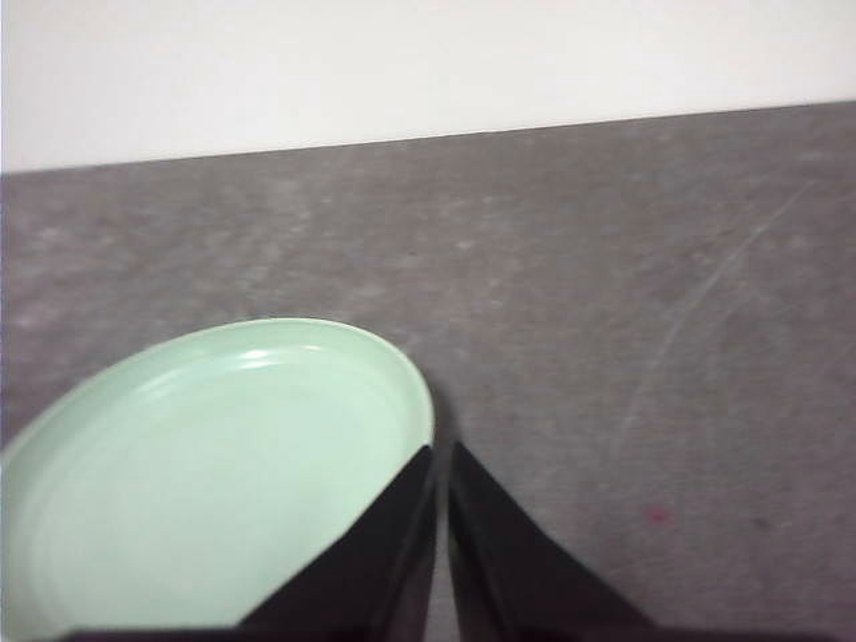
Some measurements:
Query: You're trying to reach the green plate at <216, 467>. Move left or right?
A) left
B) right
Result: A
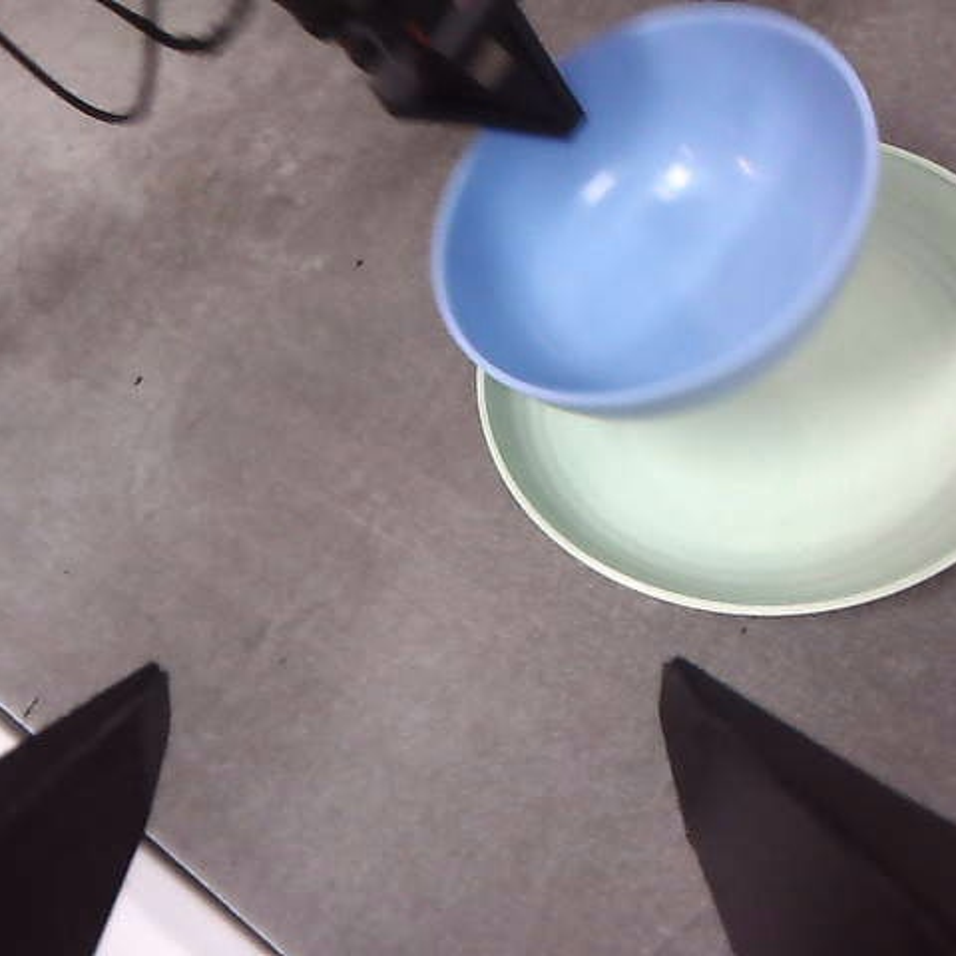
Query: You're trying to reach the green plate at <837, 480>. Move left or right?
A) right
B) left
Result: A
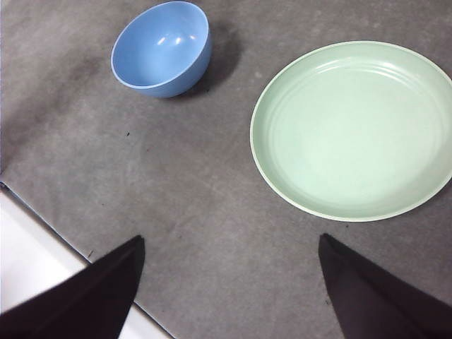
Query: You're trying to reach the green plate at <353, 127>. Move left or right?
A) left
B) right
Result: B
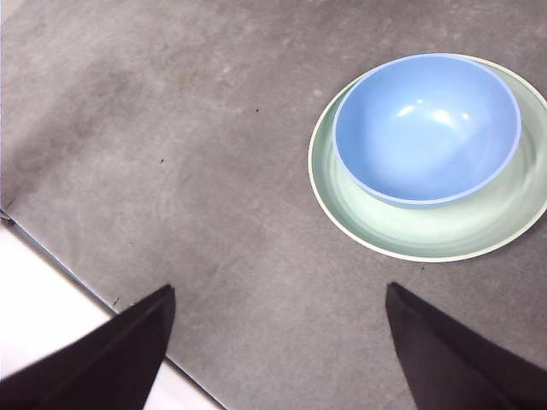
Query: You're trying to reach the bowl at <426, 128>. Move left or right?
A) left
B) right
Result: B
